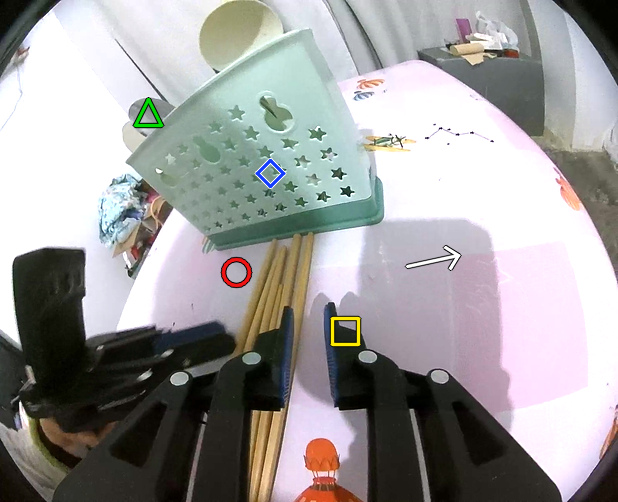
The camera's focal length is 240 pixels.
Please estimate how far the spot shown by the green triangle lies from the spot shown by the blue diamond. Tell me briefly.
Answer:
11.9 cm or so.
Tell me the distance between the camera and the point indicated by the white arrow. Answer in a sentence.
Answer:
The camera is 13.0 cm from the point indicated by the white arrow.
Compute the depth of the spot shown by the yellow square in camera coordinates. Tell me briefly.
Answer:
It's 9.8 cm away.
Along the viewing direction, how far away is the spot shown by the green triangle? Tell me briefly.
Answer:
13.4 cm, roughly.
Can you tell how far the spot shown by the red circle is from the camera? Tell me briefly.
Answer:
Somewhere near 22.0 cm.
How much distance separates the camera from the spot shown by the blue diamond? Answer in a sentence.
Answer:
The spot shown by the blue diamond sits about 15.8 cm away.
